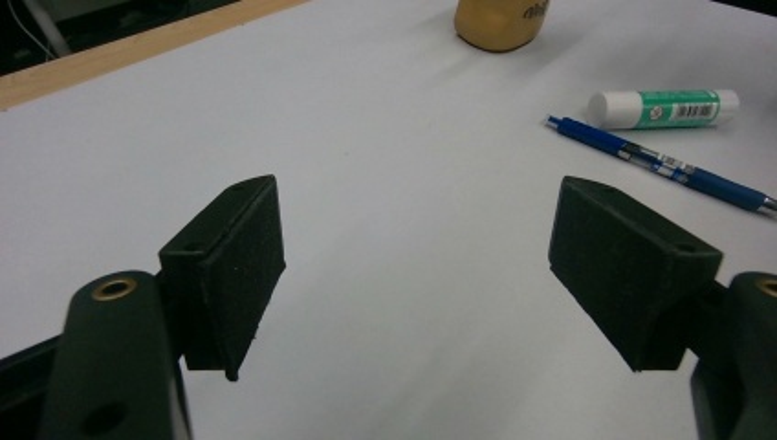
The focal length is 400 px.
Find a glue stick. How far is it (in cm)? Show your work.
Position in the image: (664, 107)
Opposite edges: (587, 111), (737, 107)
Apparent size = √((737 − 587)² + (111 − 107)²) = 150 px
Actual size ≈ 10.0 cm
Depth = focal length × actual size ÷ apparent size = 400 × 10.0 ÷ 150 = 26.7 cm
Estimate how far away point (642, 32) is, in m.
0.386
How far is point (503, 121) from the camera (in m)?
0.287
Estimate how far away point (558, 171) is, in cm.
25.5
